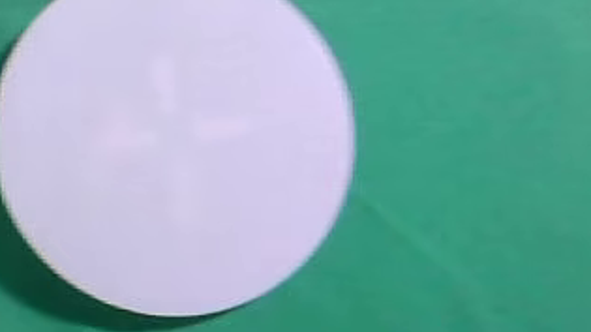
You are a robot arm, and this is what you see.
Let me know the depth of the round white plate.
Options: 6.9in | 12.2in
12.2in
How wide does the round white plate measure?
Options: 5.0in | 8.0in | 13.0in | 21.0in
5.0in
